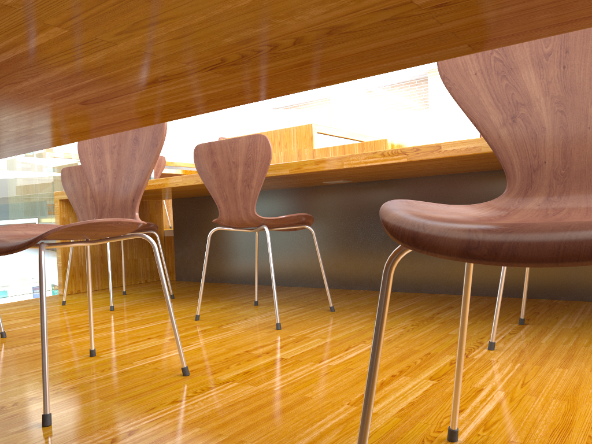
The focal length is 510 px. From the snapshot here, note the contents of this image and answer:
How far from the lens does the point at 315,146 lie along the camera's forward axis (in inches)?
122

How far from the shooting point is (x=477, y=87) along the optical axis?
797 mm

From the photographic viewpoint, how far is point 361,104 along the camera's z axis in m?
5.73

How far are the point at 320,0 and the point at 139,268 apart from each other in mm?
3220

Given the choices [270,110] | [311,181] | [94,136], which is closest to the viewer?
[94,136]

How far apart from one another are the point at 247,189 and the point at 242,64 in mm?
1324

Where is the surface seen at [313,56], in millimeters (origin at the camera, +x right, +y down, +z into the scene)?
(19, -177, 551)

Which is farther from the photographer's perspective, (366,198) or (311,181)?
(366,198)

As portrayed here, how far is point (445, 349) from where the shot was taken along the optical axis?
143cm

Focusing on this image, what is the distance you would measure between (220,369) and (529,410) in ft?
2.42

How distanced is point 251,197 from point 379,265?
0.96 metres

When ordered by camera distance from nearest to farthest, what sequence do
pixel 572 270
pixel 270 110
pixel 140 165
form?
pixel 140 165 < pixel 572 270 < pixel 270 110

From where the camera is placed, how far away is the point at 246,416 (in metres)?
1.01

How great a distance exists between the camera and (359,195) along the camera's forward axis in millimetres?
2636

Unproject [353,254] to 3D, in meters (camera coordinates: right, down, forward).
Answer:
(0.30, 0.17, 2.67)

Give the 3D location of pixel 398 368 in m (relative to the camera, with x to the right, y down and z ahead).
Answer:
(0.26, 0.36, 1.28)

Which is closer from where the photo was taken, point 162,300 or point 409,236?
point 409,236

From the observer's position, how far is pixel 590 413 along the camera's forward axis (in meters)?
0.95

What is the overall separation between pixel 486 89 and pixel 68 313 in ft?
7.04

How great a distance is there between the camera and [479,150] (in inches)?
61.8

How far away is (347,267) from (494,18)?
2273mm

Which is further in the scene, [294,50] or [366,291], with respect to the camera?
[366,291]

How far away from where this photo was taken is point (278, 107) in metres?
8.88
